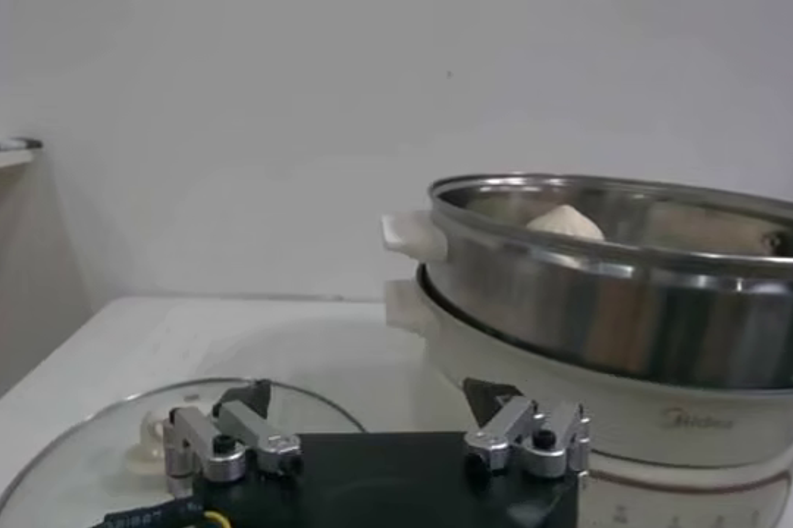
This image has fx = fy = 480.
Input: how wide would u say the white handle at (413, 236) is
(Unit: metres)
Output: 0.043 m, roughly.
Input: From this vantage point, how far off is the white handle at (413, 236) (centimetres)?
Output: Maybe 34.8 cm.
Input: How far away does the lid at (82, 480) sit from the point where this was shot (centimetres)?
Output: Looks like 37.5 cm.
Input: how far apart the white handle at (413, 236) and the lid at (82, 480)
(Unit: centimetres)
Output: Just about 31.8 cm.
